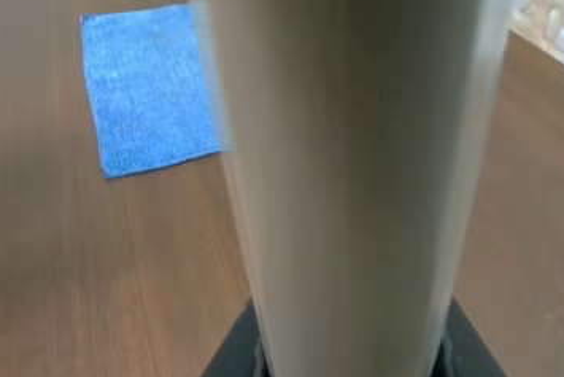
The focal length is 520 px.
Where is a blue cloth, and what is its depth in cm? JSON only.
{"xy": [140, 45], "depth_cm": 56.5}
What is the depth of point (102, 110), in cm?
46.5
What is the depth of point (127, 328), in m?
0.299
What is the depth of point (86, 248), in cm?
34.4
